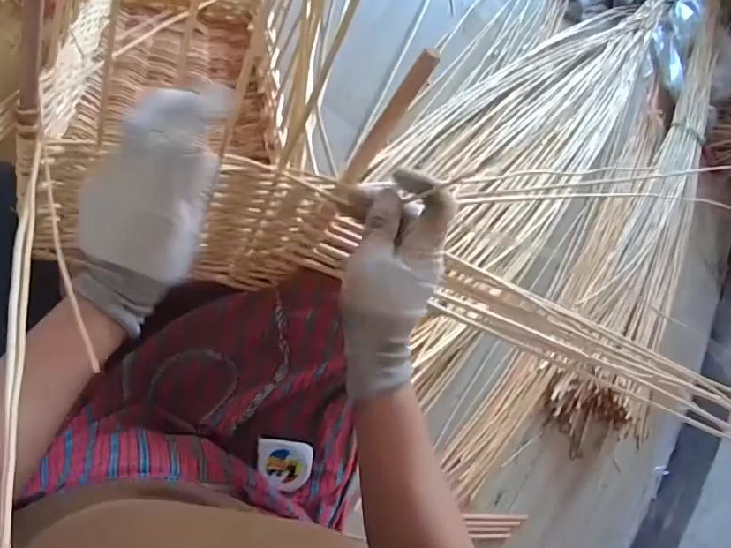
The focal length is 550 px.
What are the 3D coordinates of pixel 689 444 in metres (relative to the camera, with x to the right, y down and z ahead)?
(0.989, 0.491, 1.362)

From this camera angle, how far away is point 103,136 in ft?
1.234

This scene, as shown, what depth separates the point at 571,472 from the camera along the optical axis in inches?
48.17

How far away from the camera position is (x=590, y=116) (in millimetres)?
1271

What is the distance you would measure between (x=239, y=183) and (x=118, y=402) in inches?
10.13

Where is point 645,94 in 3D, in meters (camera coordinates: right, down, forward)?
(0.857, -0.527, 1.416)

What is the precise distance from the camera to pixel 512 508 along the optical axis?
44.73 inches

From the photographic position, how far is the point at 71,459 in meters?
0.403

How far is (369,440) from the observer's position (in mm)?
412

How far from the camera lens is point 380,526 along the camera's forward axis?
41.2 centimetres

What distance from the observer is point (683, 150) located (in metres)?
1.396

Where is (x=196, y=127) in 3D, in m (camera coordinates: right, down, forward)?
(-0.104, -0.092, 0.320)

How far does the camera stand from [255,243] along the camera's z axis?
515 millimetres
